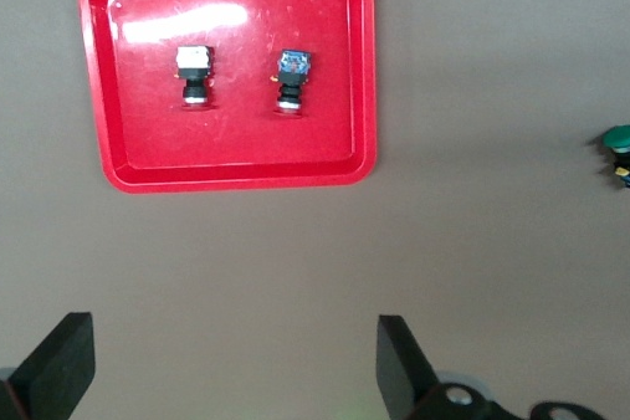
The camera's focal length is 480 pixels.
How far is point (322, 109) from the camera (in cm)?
58.8
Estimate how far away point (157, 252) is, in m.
0.649
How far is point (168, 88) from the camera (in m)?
0.594
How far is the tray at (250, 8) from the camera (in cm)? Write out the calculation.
Physical size: about 33.3 cm
Edge pixels: (91, 85), (374, 64)
Apparent size = sqrt((374 - 91)^2 + (85 - 64)^2) = 284 px
Distance from the camera = focal length * physical size / apparent size = 480 * 33.3 / 284 = 56.3 cm
